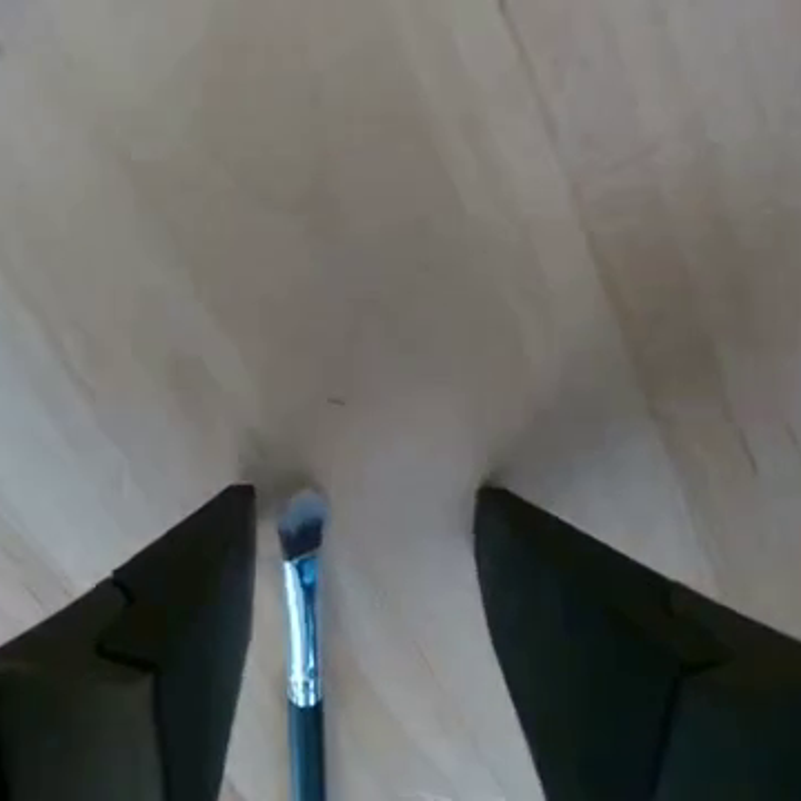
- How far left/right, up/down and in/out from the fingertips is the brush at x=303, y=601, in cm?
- left by 1.1 cm, down by 1.2 cm, back by 0.5 cm
